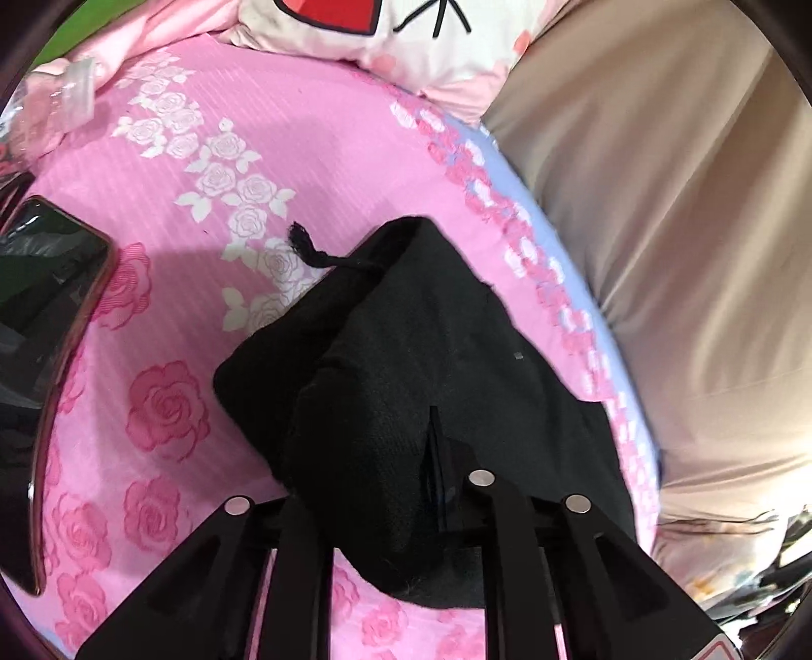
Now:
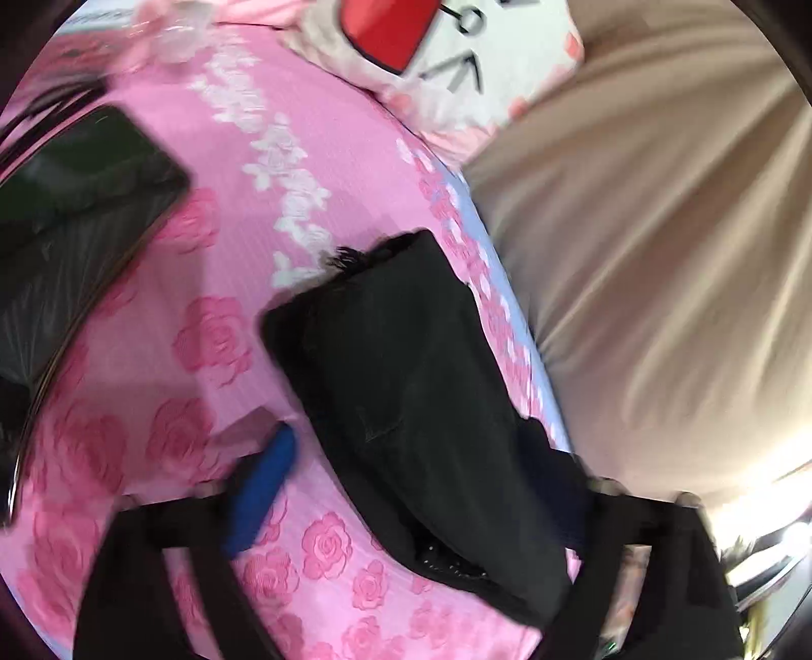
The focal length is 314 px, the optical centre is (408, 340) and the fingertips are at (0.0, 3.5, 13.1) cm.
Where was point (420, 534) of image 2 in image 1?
[450, 566]
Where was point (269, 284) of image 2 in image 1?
[221, 329]
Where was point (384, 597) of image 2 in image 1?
[403, 632]
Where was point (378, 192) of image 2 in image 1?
[370, 172]
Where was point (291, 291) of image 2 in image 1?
[247, 330]
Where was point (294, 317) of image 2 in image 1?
[257, 364]
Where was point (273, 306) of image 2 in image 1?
[227, 355]
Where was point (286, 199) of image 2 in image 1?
[233, 220]
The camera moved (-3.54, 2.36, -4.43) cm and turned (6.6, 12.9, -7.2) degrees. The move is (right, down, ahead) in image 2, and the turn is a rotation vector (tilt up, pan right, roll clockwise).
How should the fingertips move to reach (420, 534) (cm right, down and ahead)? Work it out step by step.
Match in image 1: (450, 566)
Lens distortion: too large to triangulate
Estimated depth ≈ 15.7 cm
Right of the camera ≈ 0.7 cm
Down from the camera ≈ 11.3 cm
From the fingertips = (right, down, depth) − fingertips = (0.7, 11.3, 15.7) − (0.0, 3.5, 13.1) = (0.7, 7.8, 2.6) cm
Between the fingers? no
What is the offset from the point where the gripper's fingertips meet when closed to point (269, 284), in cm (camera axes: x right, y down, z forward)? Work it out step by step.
Match in image 1: (221, 329)
Lens distortion: too large to triangulate
Estimated depth ≈ 13.8 cm
Right of the camera ≈ -6.6 cm
Down from the camera ≈ -2.7 cm
From the fingertips = (right, down, depth) − fingertips = (-6.6, -2.7, 13.8) − (0.0, 3.5, 13.1) = (-6.6, -6.2, 0.7) cm
Between the fingers? no
